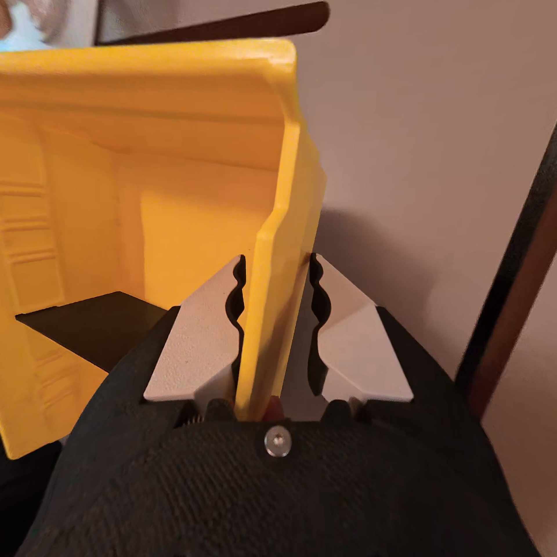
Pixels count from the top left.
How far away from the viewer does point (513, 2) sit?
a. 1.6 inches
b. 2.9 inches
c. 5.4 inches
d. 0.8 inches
c.
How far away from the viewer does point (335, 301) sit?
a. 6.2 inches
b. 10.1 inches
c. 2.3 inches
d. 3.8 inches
d.
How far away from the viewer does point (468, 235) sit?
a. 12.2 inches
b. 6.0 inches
b.
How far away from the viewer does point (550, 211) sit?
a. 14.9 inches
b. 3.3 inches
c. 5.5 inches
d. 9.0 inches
c.
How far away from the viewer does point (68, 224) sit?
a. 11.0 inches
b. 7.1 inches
b.
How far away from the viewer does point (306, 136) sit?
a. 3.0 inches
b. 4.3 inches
a.
